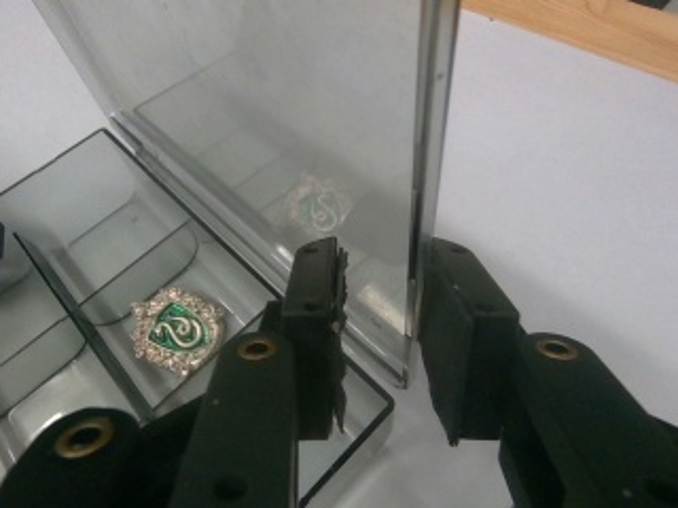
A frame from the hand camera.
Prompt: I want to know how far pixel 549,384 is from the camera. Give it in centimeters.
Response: It's roughly 6.3 centimeters from the lens.

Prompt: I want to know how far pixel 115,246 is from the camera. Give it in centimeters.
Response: It's roughly 22.9 centimeters from the lens.

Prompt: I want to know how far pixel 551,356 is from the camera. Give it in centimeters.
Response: It's roughly 6.9 centimeters from the lens.

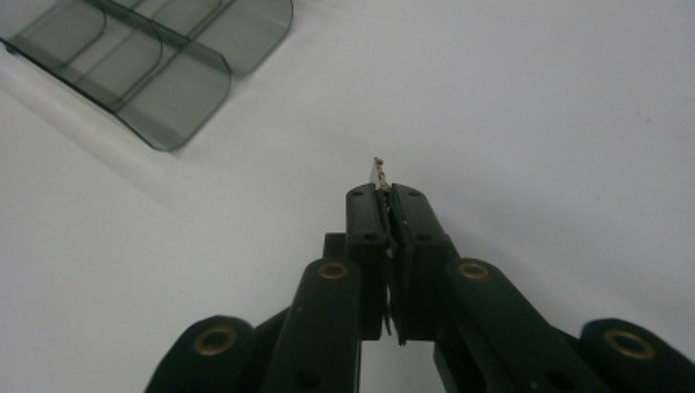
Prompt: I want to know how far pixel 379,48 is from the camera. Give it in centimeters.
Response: It's roughly 21.7 centimeters from the lens.

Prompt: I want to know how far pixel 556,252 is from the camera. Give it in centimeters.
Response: It's roughly 15.8 centimeters from the lens.

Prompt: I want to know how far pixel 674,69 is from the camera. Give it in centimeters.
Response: It's roughly 19.0 centimeters from the lens.

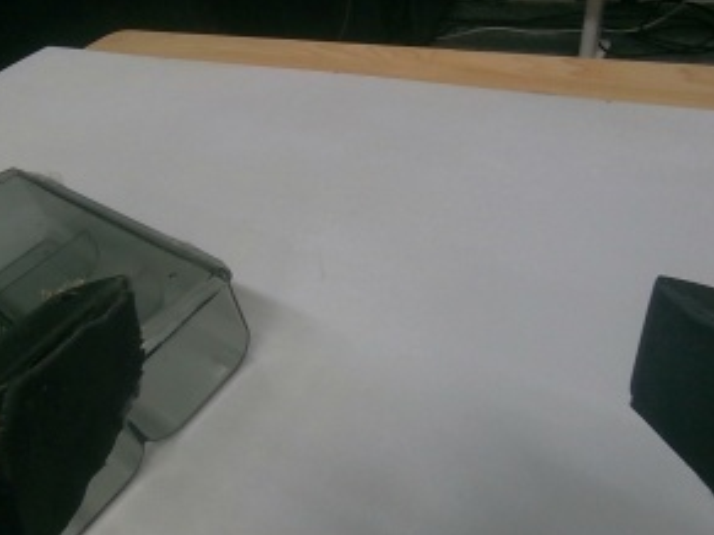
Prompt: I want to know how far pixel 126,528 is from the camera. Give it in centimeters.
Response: It's roughly 18.7 centimeters from the lens.

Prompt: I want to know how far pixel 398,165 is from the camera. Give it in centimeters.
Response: It's roughly 32.4 centimeters from the lens.

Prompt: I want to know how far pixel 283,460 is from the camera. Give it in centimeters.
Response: It's roughly 19.9 centimeters from the lens.

